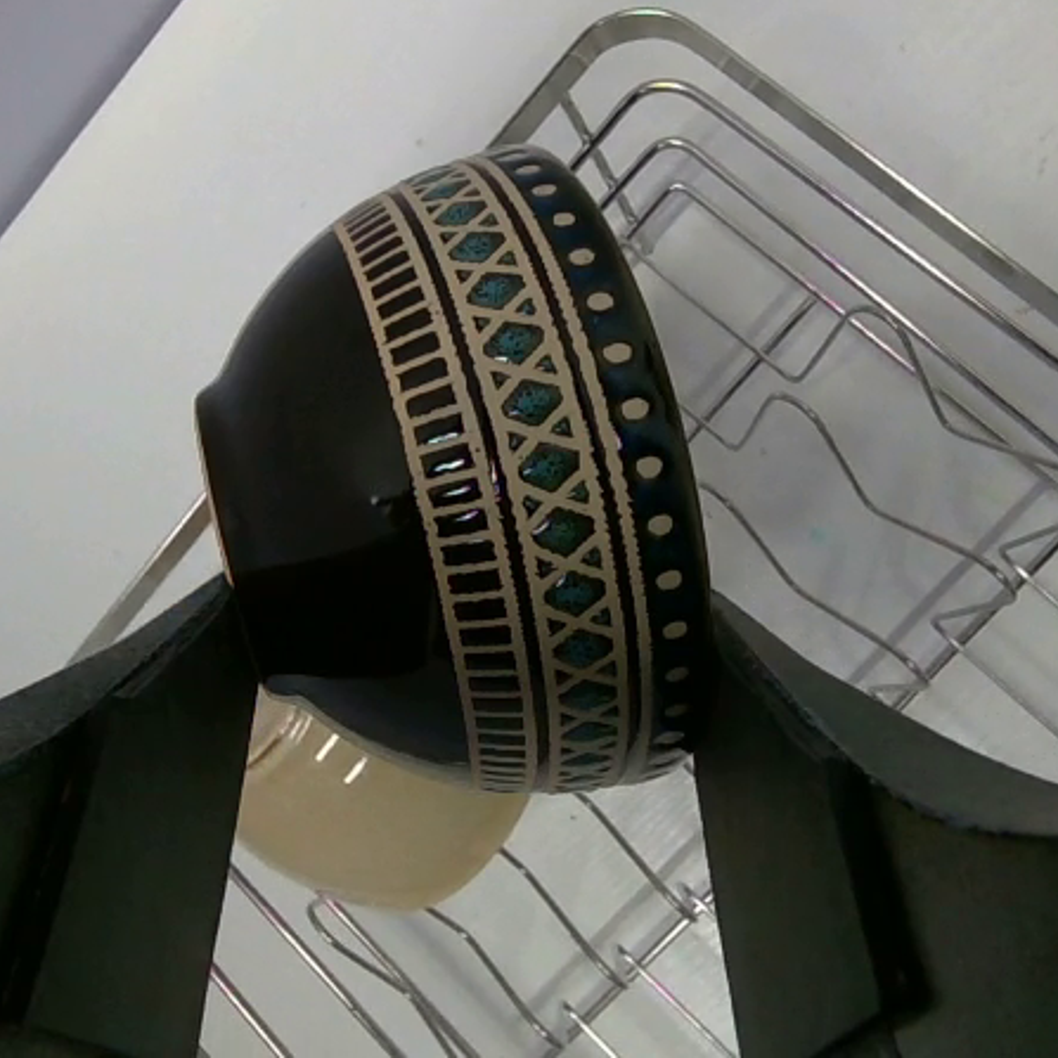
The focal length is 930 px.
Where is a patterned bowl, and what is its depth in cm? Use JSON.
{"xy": [453, 491], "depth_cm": 10.9}
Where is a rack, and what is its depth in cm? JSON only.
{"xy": [966, 500], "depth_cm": 31.6}
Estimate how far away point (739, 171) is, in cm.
33.7
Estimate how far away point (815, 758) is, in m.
0.087
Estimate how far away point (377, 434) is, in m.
0.112
